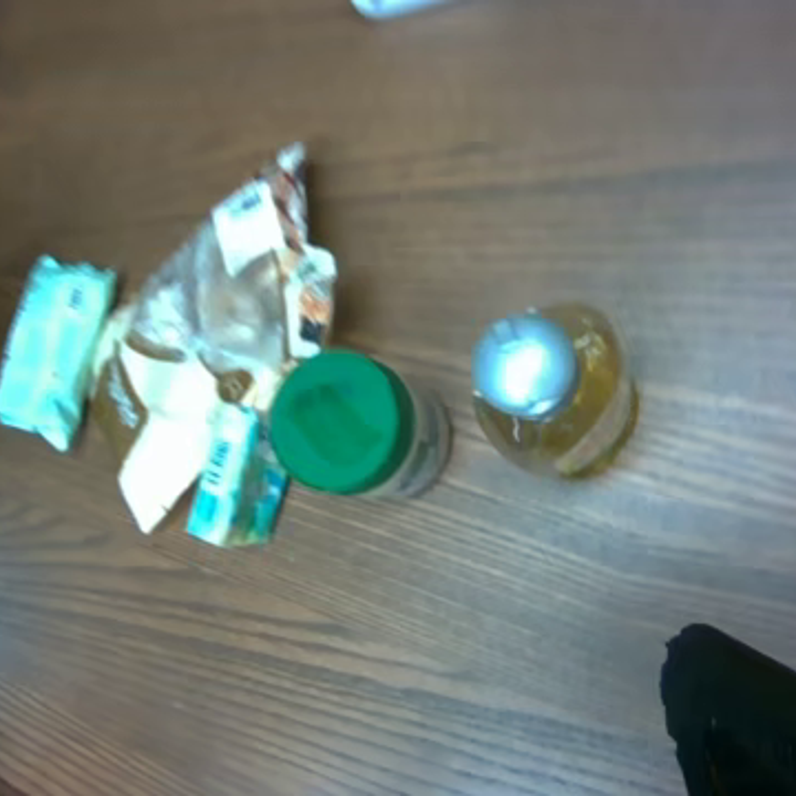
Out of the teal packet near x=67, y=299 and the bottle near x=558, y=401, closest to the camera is the bottle.
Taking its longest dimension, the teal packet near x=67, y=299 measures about 12.1 centimetres.
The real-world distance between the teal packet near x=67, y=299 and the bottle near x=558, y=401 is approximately 38.4 centimetres.
